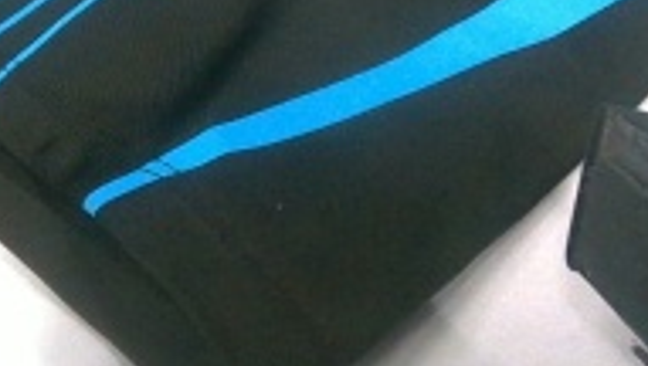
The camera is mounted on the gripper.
Euclidean distance the spot at (388, 235) to the shorts at pixel (286, 137): 2.6 centimeters
the spot at (381, 323) ↔ the spot at (191, 299) distance: 3.1 centimeters
the shorts at pixel (286, 137) range from camera: 13.9 centimeters
the spot at (191, 299) distance from lens: 12.1 centimeters
